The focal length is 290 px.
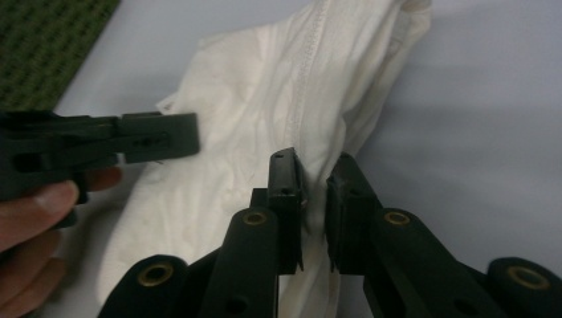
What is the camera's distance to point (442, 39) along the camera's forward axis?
0.474 feet

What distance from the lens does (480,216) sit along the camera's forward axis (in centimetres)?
10.8

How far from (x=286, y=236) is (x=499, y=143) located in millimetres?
97

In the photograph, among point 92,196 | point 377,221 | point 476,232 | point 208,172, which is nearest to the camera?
point 377,221

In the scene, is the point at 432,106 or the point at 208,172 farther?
the point at 208,172

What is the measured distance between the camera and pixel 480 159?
11.5cm

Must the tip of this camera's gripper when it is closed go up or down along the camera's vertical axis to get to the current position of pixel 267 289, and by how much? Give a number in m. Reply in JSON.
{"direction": "down", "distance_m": 0.016}

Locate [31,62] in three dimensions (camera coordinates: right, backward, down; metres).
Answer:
(-0.240, -0.276, -0.092)

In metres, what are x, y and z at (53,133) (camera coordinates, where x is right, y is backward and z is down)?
(-0.103, -0.130, -0.012)

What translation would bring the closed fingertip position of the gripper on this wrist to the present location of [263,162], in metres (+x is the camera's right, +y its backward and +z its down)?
(-0.017, -0.015, -0.005)

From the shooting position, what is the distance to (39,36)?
11.01 inches

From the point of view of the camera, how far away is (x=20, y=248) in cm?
14.6

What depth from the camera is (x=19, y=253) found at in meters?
0.145

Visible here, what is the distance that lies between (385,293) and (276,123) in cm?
8.2

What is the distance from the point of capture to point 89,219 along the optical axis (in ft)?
0.671

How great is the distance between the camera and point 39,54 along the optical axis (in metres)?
0.280

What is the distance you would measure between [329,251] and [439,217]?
0.184ft

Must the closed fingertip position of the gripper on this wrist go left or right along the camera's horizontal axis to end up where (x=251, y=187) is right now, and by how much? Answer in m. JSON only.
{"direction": "left", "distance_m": 0.022}

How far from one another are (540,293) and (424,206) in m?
0.069

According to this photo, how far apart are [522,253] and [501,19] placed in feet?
0.354

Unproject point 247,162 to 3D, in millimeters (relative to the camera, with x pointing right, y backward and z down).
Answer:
(-16, -138, 2)

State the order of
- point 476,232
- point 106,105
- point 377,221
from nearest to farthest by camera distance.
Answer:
point 377,221, point 476,232, point 106,105

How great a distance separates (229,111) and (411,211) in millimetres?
104

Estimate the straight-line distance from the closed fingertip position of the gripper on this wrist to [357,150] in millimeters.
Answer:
31

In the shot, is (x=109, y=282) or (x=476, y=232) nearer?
(x=476, y=232)

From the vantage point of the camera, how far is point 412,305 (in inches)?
1.89

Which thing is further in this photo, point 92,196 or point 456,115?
point 92,196
